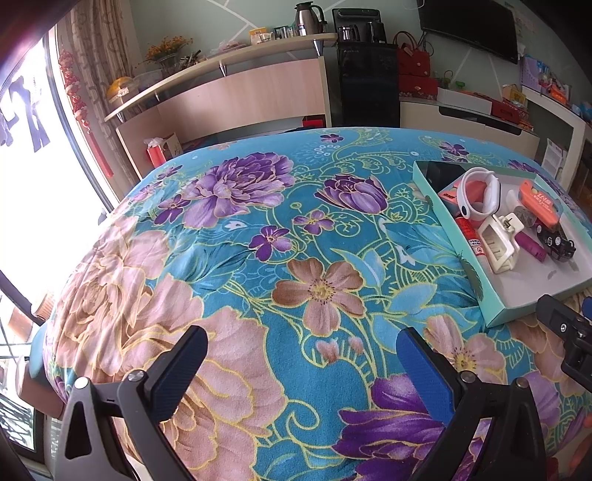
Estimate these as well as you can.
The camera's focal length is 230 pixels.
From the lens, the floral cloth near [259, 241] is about 9in away.
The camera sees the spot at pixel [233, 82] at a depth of 43in.
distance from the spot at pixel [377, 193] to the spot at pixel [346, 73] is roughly 44in
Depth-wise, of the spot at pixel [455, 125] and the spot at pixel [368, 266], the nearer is the spot at pixel [368, 266].
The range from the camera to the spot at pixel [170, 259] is 9in.
